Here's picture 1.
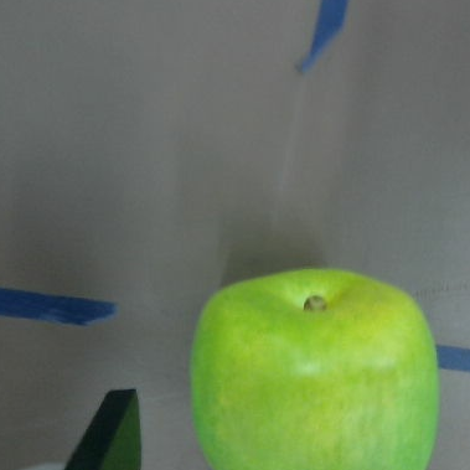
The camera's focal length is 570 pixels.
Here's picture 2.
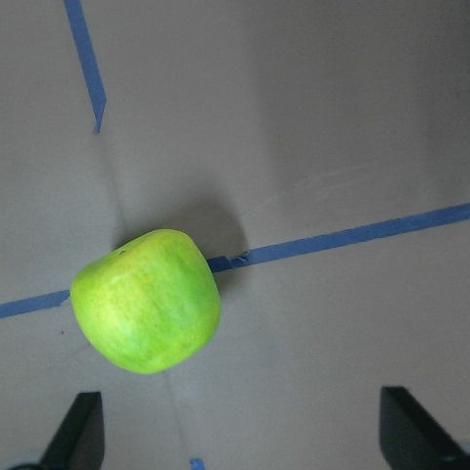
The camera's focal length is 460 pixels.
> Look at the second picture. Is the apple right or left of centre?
left
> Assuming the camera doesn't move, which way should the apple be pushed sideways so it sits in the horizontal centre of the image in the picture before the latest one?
left
